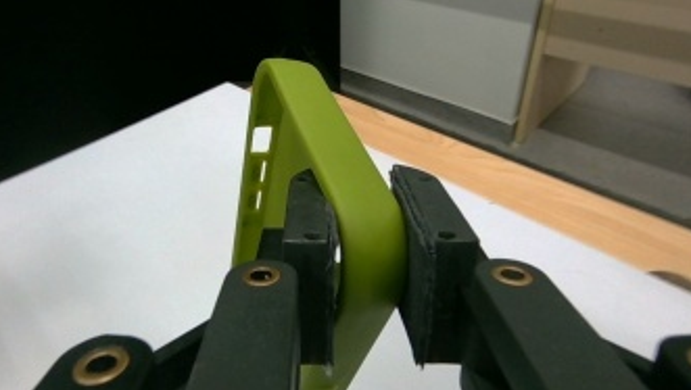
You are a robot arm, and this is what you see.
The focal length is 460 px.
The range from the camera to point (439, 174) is 48.4 centimetres.
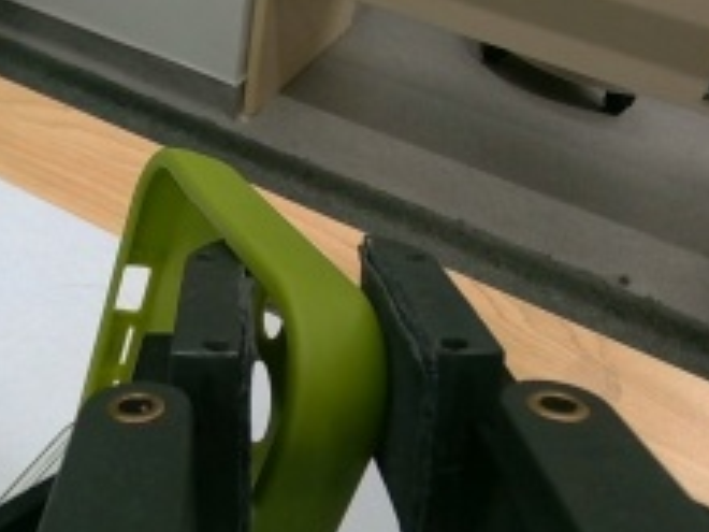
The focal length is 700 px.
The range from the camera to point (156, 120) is 149.9 centimetres.
